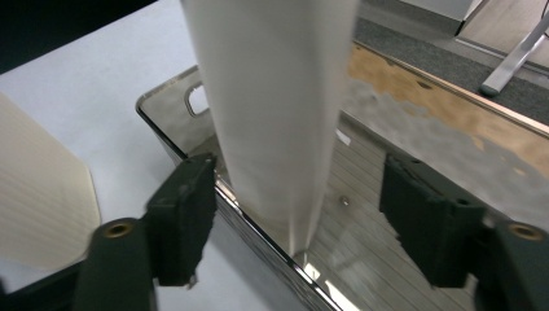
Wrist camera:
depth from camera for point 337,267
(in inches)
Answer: 7.6
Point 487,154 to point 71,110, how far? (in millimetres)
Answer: 376
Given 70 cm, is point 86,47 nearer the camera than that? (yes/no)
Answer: yes
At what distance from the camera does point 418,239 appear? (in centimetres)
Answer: 7.8
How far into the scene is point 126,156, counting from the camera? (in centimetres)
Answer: 25.7
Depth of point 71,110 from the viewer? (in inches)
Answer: 11.6
